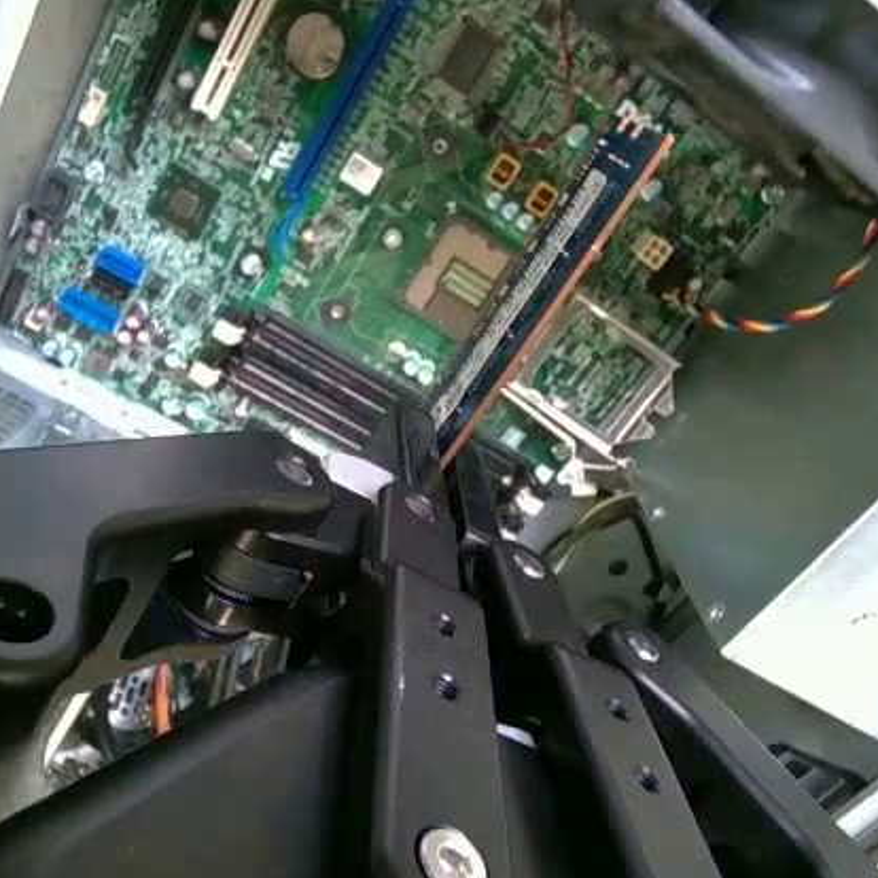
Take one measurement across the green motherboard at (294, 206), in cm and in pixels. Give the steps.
True size ≈ 28.5 cm
Edge pixels: (30, 206), (770, 206)
Size in pixels = 770 − 30 = 740 px
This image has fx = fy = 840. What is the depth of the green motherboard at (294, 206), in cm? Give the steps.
Depth = focal length × true size ÷ size in pixels = 840 × 28.5 ÷ 740 = 32.4 cm
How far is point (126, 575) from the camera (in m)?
0.09
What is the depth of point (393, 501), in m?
0.12
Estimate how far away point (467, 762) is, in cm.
7.4
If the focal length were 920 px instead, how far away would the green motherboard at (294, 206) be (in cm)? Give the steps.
Depth = focal length × true size ÷ size in pixels = 920 × 28.5 ÷ 740 = 35.4 cm
